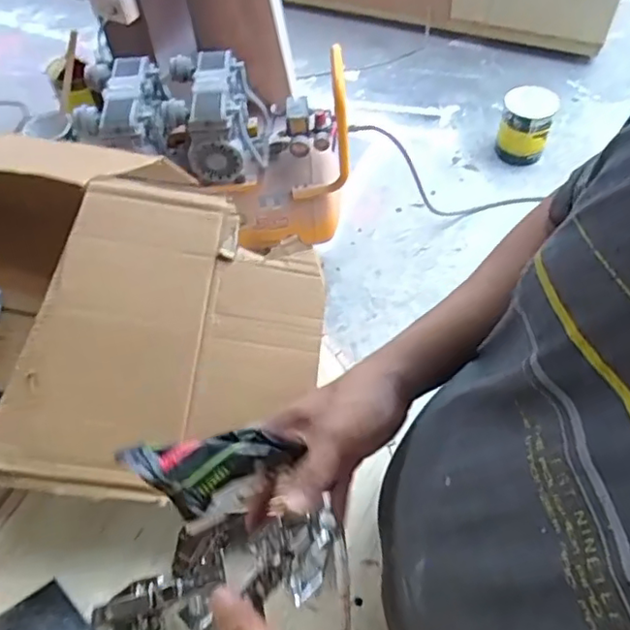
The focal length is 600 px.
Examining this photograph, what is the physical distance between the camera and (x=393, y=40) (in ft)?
8.109

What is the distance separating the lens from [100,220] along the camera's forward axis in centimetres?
64.1

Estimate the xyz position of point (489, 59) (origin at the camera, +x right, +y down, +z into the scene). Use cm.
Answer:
(71.2, -103.9, 245.9)

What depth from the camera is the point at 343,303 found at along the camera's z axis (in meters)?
1.724

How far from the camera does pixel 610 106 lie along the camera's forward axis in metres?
2.216

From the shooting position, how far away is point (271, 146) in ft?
5.197

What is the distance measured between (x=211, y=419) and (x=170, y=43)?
1.654 meters

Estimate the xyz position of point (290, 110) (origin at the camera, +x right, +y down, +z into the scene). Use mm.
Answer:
(-61, -506, 1498)

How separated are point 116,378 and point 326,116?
44.02 inches

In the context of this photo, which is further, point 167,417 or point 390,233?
point 390,233

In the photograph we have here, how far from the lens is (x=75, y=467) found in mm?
562

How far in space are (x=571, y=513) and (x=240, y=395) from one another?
1.309ft

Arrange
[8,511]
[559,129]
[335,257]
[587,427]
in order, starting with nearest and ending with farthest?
[587,427], [8,511], [335,257], [559,129]

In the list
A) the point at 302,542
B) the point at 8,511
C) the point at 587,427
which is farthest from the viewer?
the point at 8,511

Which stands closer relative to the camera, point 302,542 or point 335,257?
point 302,542

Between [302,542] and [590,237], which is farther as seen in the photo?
[302,542]

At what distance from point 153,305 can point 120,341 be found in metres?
0.050

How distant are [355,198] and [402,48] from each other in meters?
0.891

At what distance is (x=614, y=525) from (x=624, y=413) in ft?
0.138

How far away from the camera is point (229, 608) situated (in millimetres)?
408

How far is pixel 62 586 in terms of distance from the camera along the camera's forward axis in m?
0.580

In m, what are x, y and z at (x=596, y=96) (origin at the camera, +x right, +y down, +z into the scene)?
(1.051, -0.815, 2.255)

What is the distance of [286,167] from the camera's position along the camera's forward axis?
1.576 metres
